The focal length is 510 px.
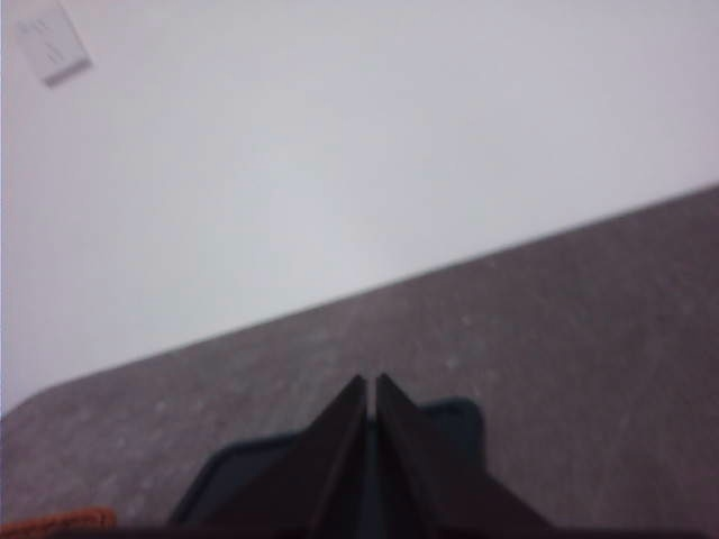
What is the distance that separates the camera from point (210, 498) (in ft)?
1.43

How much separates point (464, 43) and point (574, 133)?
0.605 feet

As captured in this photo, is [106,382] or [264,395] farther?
[106,382]

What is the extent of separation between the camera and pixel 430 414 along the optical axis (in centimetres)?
43.4

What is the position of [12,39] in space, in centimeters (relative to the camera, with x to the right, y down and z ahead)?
(-50.6, -32.5, 71.8)

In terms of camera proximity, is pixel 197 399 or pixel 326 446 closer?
pixel 326 446

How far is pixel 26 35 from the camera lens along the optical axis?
71.3 cm

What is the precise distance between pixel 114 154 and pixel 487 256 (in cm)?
57.5

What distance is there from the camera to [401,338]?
1.960 ft

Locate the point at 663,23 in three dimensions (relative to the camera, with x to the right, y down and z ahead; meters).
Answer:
(0.350, -0.292, 0.606)

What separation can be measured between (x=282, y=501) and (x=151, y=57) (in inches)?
30.19

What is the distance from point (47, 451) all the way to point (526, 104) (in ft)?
2.57

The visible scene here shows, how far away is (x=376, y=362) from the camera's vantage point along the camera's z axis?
567 millimetres

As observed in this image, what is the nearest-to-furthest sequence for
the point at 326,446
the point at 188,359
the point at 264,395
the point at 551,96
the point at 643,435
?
the point at 326,446 → the point at 643,435 → the point at 264,395 → the point at 551,96 → the point at 188,359

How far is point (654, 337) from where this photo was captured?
1.394ft

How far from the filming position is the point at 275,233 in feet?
2.56

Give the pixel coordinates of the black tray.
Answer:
[242,477]

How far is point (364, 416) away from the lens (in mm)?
103
